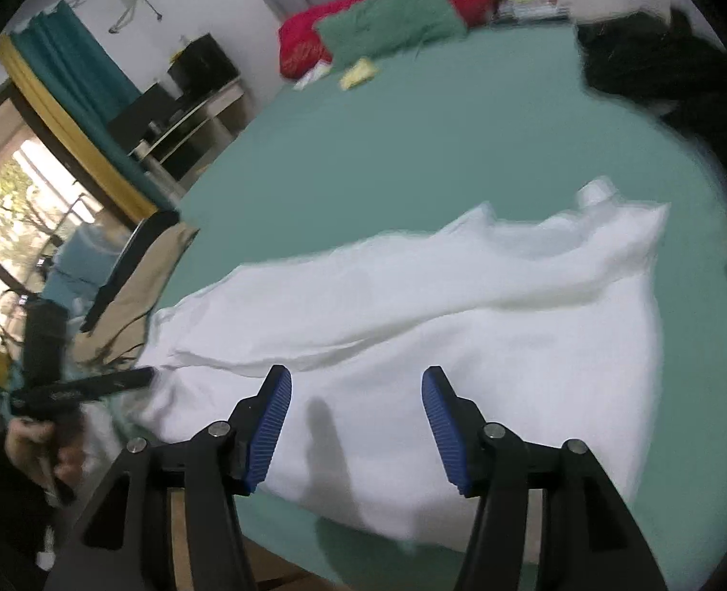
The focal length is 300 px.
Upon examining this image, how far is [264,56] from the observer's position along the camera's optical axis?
4.714ft

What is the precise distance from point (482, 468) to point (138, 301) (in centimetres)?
56.8

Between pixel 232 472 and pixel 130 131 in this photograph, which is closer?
pixel 232 472

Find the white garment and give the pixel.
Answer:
(479, 316)

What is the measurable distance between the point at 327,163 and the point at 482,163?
240 millimetres

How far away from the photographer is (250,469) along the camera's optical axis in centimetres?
6.8

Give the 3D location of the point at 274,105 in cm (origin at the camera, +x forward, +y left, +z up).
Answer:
(106.3, 38.4, 84.1)

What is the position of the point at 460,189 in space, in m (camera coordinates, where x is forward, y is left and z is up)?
(0.257, -0.093, 0.101)

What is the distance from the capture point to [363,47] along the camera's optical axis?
2.805ft

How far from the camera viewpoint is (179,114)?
1.471m

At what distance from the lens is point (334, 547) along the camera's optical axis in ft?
0.428

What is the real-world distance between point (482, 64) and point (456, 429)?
26.36 inches

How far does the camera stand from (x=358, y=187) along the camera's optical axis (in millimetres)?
333

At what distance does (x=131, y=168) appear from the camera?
3.904ft

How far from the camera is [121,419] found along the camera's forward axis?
0.303 metres

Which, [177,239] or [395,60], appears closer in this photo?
[177,239]

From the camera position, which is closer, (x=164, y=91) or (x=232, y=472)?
(x=232, y=472)

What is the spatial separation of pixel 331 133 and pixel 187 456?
1.810ft
